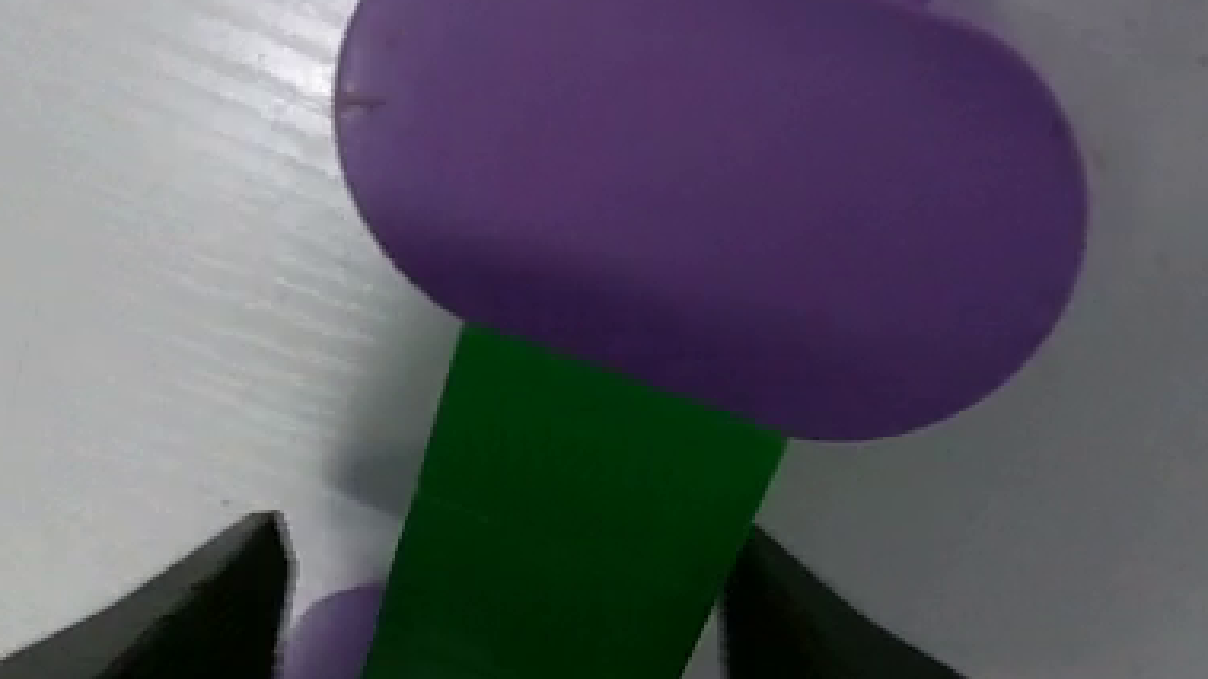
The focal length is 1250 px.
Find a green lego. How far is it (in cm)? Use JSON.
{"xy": [584, 505], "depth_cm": 11.8}
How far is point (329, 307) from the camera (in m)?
0.15
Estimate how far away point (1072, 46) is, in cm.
12.0
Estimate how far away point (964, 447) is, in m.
0.14
